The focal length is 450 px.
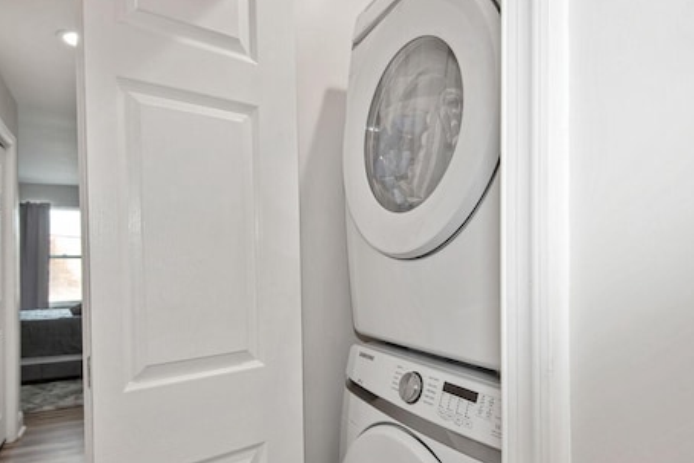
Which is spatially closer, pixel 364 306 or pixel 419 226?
pixel 419 226

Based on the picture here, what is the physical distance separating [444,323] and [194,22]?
35.4 inches

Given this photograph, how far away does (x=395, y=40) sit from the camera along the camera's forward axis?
105 centimetres

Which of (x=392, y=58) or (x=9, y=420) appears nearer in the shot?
(x=392, y=58)

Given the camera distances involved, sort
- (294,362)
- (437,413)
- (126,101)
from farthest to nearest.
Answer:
(294,362) → (126,101) → (437,413)

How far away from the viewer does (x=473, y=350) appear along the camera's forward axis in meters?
0.78

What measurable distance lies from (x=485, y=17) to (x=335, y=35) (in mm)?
803

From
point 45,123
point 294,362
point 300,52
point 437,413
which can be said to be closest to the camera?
point 437,413

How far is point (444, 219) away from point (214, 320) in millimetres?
605

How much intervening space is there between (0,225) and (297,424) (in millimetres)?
2964

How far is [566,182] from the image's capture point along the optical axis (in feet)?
1.86

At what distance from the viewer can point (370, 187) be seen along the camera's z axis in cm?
109

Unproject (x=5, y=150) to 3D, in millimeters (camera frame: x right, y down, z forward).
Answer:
(-2342, -543, 3226)

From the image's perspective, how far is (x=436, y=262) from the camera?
0.87 m

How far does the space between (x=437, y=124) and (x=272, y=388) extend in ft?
2.53

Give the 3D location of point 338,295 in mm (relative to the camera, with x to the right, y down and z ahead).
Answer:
(-25, 209, 1430)

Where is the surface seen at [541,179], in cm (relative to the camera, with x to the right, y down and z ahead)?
(25, -6, 57)

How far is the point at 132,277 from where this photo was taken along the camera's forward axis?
97 centimetres

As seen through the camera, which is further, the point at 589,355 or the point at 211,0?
the point at 211,0

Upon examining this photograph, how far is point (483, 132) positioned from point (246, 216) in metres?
0.63

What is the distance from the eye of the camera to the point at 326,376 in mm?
1377

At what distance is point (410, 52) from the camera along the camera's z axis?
1.02 m

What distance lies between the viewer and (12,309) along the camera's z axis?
3.19 m
